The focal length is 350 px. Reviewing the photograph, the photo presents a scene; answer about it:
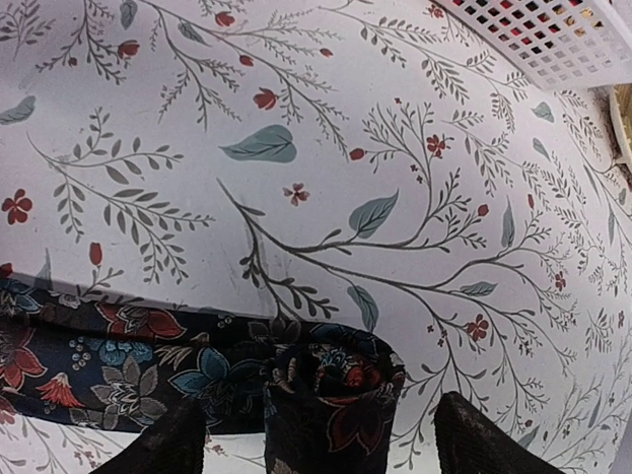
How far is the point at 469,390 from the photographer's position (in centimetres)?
17.1

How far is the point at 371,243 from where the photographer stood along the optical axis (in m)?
0.163

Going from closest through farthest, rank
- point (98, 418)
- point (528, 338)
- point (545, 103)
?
1. point (98, 418)
2. point (528, 338)
3. point (545, 103)

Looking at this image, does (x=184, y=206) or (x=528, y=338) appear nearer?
(x=184, y=206)

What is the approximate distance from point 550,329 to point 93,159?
0.288 m

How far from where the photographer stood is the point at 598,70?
0.521 feet

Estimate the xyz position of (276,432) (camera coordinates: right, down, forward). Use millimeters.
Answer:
(-12, 59, 93)

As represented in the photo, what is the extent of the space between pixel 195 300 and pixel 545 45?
258 millimetres

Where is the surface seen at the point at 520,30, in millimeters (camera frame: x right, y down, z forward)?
(137, -137, 174)

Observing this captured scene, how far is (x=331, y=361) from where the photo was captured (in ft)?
0.385

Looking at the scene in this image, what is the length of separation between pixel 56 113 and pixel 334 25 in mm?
156

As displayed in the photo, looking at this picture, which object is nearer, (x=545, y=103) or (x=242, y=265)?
(x=242, y=265)

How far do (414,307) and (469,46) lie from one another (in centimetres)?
18.8

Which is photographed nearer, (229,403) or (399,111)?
(229,403)

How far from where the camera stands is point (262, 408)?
0.131 m

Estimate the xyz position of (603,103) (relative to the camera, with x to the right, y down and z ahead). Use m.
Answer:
(0.319, -0.148, 0.272)

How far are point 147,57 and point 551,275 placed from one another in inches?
11.02

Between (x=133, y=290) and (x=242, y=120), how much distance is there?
0.090 meters

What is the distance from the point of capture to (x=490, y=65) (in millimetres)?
211

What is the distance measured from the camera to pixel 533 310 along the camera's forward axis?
192 millimetres

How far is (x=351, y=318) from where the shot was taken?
0.510 ft

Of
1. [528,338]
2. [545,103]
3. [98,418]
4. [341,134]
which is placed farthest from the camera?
[545,103]

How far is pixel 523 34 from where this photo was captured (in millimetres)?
175
